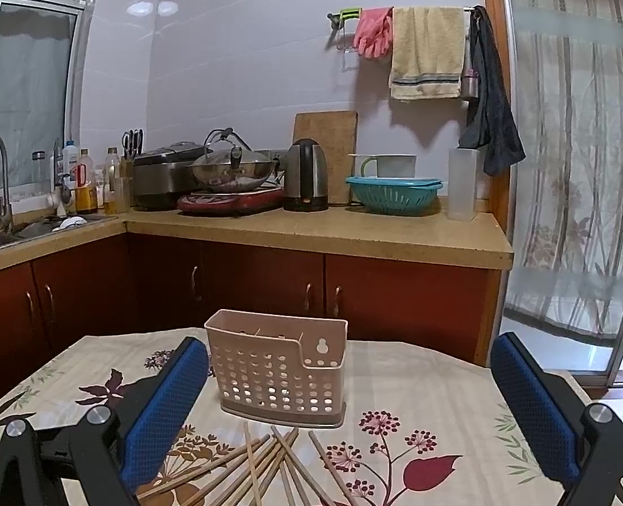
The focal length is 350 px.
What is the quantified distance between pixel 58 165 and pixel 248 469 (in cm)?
145.7

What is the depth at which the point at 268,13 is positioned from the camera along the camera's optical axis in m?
1.261

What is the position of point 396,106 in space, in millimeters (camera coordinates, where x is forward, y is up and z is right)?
(1161, 532, 301)

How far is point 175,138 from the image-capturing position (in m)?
1.605

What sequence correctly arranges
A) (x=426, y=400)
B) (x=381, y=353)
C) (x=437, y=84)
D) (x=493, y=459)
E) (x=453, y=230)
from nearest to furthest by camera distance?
(x=493, y=459)
(x=426, y=400)
(x=381, y=353)
(x=453, y=230)
(x=437, y=84)

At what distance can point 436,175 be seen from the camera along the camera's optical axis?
1163 mm

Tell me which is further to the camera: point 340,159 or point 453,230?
point 340,159

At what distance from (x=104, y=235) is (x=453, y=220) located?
3.526 ft

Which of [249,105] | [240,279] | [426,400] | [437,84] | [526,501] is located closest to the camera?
[526,501]

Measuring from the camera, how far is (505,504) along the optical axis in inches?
10.58

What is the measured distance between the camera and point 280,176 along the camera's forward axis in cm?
125.5

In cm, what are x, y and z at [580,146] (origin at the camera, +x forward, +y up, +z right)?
(105.0, 43.4, 108.2)

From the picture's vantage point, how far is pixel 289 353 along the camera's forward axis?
0.415m

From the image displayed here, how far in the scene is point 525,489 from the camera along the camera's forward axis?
0.280 metres

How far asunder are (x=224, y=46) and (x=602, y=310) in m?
2.105

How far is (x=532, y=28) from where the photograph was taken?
101.6cm

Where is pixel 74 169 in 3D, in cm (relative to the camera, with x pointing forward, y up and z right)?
(120.4, 33.9, -102.3)

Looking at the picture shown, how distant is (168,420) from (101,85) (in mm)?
1852

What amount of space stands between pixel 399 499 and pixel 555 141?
139.3 centimetres

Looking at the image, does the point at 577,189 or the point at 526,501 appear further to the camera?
the point at 577,189

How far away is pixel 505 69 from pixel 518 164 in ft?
1.361

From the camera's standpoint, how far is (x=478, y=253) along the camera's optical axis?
2.058 feet

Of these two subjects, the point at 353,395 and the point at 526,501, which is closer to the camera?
the point at 526,501
